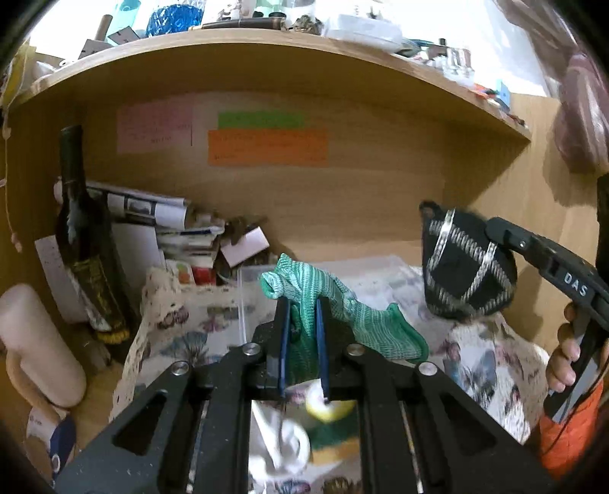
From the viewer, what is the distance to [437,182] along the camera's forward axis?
48.6 cm

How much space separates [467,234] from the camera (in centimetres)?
15.1

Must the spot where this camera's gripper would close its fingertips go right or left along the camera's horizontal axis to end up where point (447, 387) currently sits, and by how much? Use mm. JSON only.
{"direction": "right", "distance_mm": 44}

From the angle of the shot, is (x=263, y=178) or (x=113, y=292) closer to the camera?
(x=113, y=292)

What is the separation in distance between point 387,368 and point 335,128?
0.41 meters

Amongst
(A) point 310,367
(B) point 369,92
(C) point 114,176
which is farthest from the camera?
(C) point 114,176

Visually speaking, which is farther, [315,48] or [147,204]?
[147,204]

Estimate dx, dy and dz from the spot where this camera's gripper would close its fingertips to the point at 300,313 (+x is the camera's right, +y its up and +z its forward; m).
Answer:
(-0.002, -0.001, -0.011)

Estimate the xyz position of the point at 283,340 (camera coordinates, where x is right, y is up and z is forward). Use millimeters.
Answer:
(-8, -37, 86)

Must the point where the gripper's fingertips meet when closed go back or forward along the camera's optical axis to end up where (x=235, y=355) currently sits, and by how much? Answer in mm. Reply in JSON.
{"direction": "back", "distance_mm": 55}

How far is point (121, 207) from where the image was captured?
22.3cm

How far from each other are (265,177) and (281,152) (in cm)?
5.2

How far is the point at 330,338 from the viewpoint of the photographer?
8.5 cm

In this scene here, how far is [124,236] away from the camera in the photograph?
23.9 cm

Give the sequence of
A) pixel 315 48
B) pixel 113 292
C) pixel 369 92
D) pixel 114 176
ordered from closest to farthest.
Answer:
pixel 315 48
pixel 113 292
pixel 369 92
pixel 114 176

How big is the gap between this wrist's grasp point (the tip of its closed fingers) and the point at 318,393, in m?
0.13

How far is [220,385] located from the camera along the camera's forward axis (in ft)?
0.19

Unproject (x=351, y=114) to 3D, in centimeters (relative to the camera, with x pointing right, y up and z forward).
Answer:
(8.7, 24.1, 37.5)

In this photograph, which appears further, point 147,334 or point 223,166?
point 223,166

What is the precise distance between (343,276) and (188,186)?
1.015 feet

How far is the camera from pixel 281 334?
0.09m

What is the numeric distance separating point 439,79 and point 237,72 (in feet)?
0.74

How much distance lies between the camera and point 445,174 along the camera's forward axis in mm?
480

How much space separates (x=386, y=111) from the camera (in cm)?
38.3

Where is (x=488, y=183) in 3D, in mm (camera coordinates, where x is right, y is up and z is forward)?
(388, 131, 367)

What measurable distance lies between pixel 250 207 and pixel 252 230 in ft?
0.23

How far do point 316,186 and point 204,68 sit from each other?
0.29 meters
